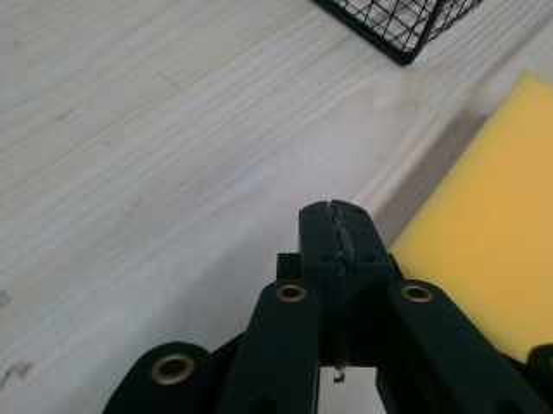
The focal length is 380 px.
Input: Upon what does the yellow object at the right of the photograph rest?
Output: The yellow object rests on a pale surface with a wood-grain pattern.
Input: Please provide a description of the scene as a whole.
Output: A black gripper with its two fingers closed together extends from the bottom of the view over a pale, wood-grained surface. A yellow, sponge-like block lies to its right, and part of a dark wire-mesh basket is visible at the top. Much of the surface to the left is empty.
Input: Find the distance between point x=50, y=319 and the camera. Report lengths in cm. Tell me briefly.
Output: 13.7 centimeters, roughly.
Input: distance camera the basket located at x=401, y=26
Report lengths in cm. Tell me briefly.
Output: Depth: 20.3 centimeters.
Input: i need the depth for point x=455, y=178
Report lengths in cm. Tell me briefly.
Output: Estimated at 13.3 centimeters.
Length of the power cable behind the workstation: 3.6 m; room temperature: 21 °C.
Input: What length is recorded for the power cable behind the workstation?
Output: The recorded length of the power cable is 3.6 m.
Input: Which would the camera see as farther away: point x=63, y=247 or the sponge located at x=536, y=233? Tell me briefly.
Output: My answer is point x=63, y=247.
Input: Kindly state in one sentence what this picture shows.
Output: The picture shows a black gripper above a light wood-grained surface, with a yellow block and part of a dark wire basket nearby.
